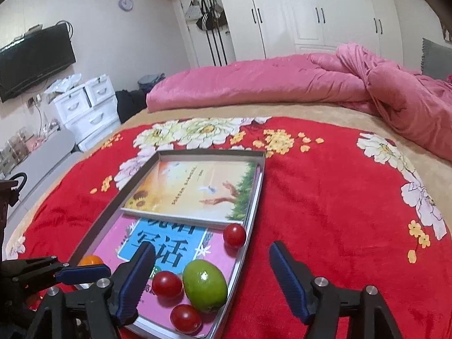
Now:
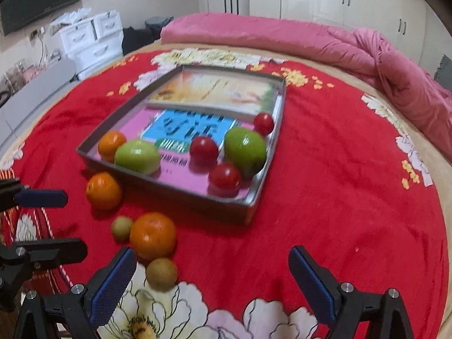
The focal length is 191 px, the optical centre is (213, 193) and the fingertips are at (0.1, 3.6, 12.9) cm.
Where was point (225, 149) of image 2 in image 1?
[185, 287]
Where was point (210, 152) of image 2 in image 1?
[172, 288]
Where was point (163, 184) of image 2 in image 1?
[129, 328]
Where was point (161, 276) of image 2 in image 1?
out of view
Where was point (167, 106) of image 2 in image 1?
[140, 215]
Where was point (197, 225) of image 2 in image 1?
out of view
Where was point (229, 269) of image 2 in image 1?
out of view
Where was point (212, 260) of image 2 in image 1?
out of view
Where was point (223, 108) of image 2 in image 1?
[193, 217]
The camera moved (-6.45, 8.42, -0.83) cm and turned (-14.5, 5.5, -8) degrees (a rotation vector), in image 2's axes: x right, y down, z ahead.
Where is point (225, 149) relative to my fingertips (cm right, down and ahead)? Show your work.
Match in image 1: (185, 287)
Lens distortion: too large to triangulate
Estimated depth ≈ 18.7 cm
Right of the camera = (x − centre x) × depth / focal length = (225 − 213) × 18.7 / 191 = 1.2 cm
Down from the camera = (y − centre y) × depth / focal length = (149 − 193) × 18.7 / 191 = -4.3 cm
From the fingertips = (right, down, depth) − fingertips = (1.2, -4.3, 18.7) − (0.1, 3.6, 12.9) = (1.1, -7.9, 5.8) cm
Would closing now pinch that exact spot? no
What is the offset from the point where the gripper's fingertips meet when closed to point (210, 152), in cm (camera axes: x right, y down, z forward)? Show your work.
Match in image 1: (172, 288)
Lens distortion: too large to triangulate
Estimated depth ≈ 19.0 cm
Right of the camera = (x − centre x) × depth / focal length = (210 − 213) × 19.0 / 191 = -0.3 cm
Down from the camera = (y − centre y) × depth / focal length = (152 − 193) × 19.0 / 191 = -4.1 cm
From the fingertips = (right, down, depth) − fingertips = (-0.3, -4.1, 19.0) − (0.1, 3.6, 12.9) = (-0.4, -7.7, 6.1) cm
Would closing now pinch that exact spot? no
